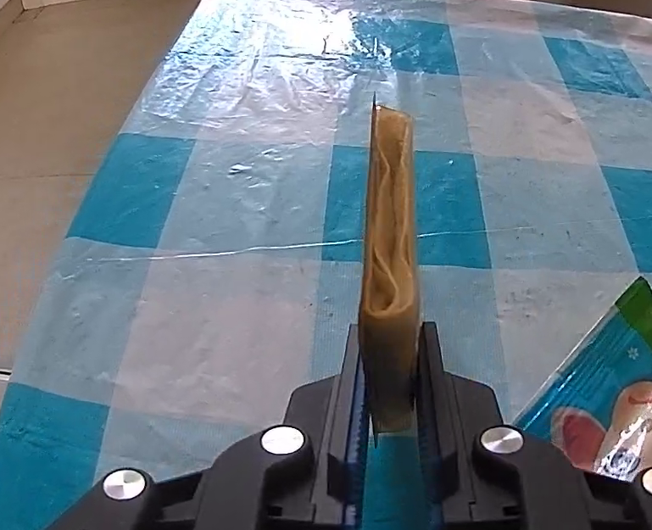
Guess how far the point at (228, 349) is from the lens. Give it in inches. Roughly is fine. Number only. 6
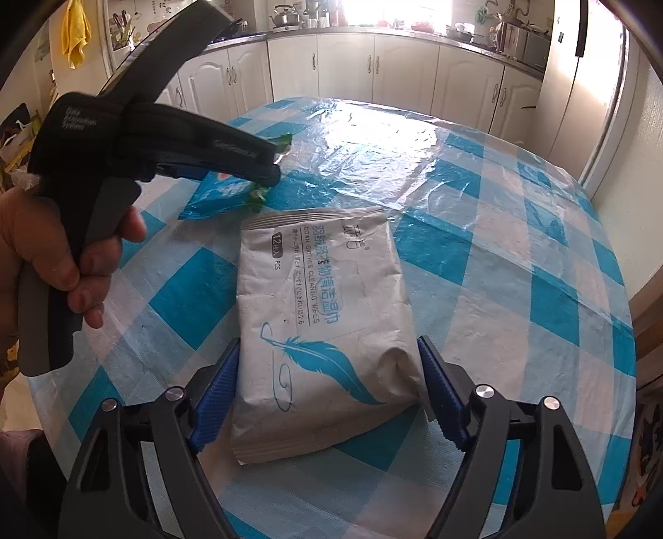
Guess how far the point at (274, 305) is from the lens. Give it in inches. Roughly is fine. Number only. 5
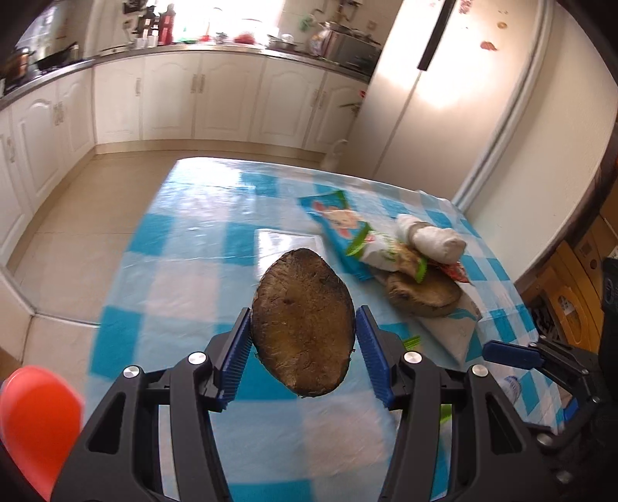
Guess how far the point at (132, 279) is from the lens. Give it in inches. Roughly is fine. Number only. 6
